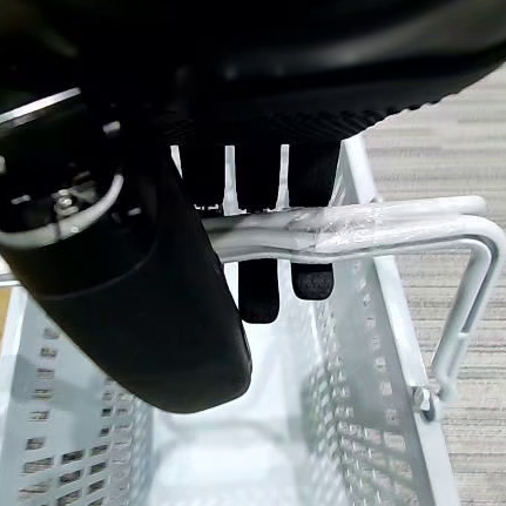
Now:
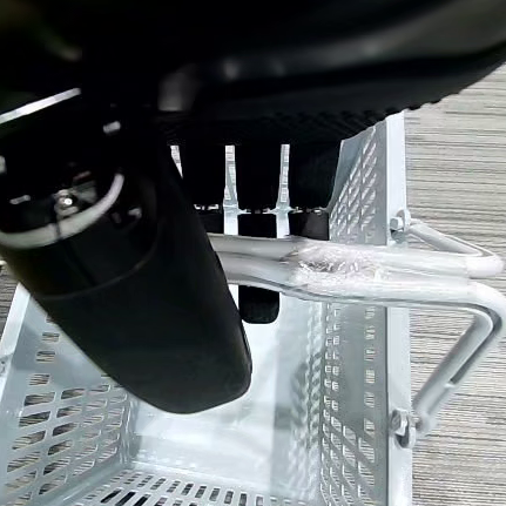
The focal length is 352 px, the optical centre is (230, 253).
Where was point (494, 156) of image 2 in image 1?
out of view
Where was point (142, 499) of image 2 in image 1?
out of view
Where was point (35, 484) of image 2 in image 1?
out of view
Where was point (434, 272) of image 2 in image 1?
moved
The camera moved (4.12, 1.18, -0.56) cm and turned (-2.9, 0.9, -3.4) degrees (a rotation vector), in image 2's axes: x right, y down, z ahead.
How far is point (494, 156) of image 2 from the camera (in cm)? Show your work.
Same point in image 1: out of view, so can't triangulate
Depth by eye ≈ 82.7 cm
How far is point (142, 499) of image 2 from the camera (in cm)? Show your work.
Same point in image 1: out of view, so can't triangulate
Depth by eye ≈ 31.5 cm
